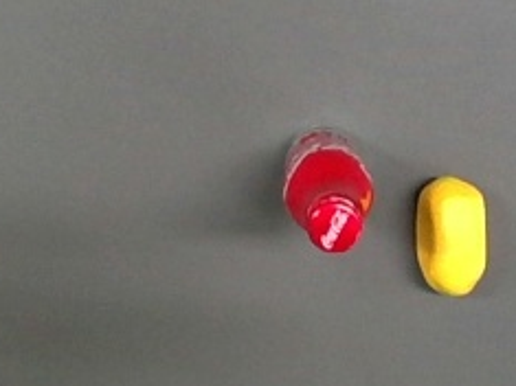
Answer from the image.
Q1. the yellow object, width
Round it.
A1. 5 centimetres

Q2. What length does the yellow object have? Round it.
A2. 8 centimetres

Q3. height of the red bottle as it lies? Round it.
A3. 19 centimetres

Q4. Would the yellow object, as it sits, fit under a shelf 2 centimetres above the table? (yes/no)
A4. No

